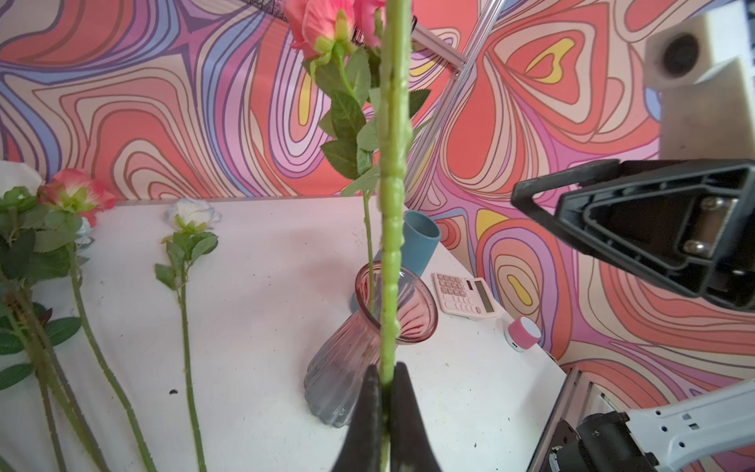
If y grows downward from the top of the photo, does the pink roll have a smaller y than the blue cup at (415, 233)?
No.

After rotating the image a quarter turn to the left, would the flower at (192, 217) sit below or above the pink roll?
Below.

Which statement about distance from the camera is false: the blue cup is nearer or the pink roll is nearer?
The pink roll is nearer.

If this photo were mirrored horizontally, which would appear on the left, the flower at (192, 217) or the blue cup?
The blue cup.

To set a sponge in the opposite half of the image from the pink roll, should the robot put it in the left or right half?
Left.

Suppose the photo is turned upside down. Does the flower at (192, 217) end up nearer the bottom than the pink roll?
Yes.

